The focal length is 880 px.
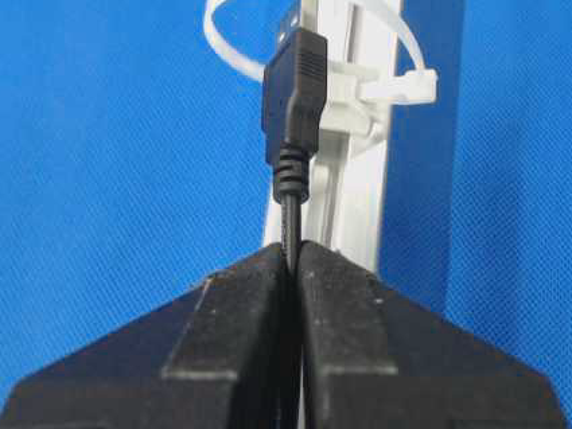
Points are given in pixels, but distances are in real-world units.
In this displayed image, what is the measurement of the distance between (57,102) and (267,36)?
0.220 feet

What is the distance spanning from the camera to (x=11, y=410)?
2.93 inches

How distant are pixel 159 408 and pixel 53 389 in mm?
10

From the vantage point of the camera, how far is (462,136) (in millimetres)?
262

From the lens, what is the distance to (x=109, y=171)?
9.96 inches

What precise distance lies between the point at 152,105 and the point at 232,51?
0.057 metres

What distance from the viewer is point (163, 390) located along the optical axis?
77 mm

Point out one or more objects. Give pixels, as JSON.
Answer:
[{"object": "wire", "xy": [292, 219]}]

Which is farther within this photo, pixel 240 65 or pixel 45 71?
pixel 45 71

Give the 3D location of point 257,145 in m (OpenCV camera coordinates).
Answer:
(-0.008, -0.020, 0.258)

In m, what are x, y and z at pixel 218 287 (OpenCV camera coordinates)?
(-0.009, 0.010, 0.122)

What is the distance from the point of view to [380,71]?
0.231 metres

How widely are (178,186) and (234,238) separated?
2.3 cm

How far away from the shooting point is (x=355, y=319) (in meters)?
0.104

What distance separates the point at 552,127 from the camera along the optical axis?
10.40 inches

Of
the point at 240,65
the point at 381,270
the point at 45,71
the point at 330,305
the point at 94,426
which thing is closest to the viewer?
the point at 94,426

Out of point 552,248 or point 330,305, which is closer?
point 330,305

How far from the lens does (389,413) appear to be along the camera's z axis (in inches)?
2.97
